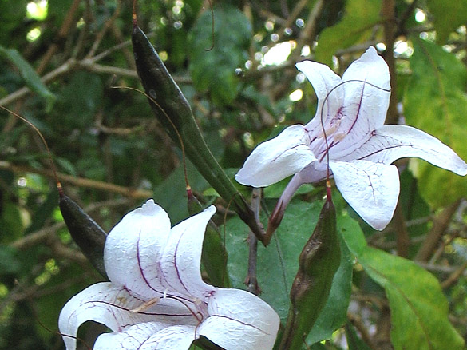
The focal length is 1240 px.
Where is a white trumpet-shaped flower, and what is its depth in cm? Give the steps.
Pixel: (347, 143)
Edge pixels: (238, 172), (435, 137)
Span in the image = √((435 − 238)² + (172 − 137)²) = 200 px
Real span ≈ 3.5 cm
Depth = focal length × real span ÷ span in the image = 1240 × 3.5 ÷ 200 = 21.7 cm
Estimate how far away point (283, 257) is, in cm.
24.0
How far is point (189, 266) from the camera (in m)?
0.196
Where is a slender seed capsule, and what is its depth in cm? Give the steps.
Pixel: (184, 125)
Edge pixels: (131, 35), (261, 238)
Span in the image = √((261 − 131)² + (238 − 35)²) = 241 px
Real span ≈ 4.1 cm
Depth = focal length × real span ÷ span in the image = 1240 × 4.1 ÷ 241 = 21.1 cm
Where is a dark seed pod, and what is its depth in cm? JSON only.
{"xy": [310, 286], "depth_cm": 19.5}
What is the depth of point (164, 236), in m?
0.202
